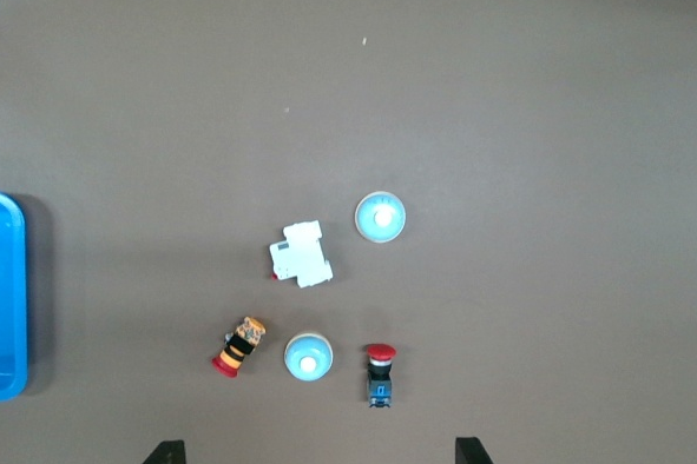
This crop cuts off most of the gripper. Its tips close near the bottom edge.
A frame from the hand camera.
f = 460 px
From the camera, how far is the pale blue dome bell @ <380, 213>? Give it in mm. Return JSON. Answer: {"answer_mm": 555}
Need the left-right offset of the pale blue dome bell @ <380, 213> wrt the fingertips. Give it in mm. Return JSON. Positive means right. Answer: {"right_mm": 51}
